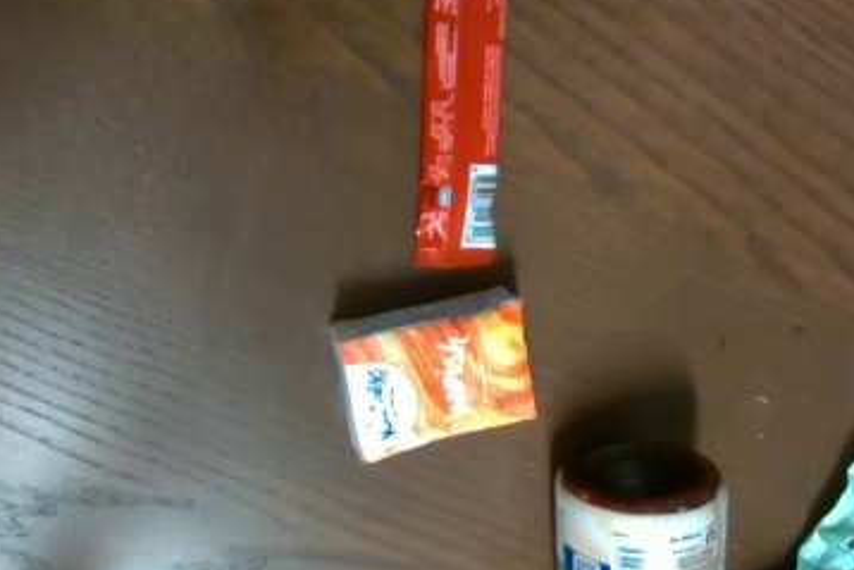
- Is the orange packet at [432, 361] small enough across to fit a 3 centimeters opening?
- No.
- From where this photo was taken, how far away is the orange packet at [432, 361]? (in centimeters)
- 29.3 centimeters.
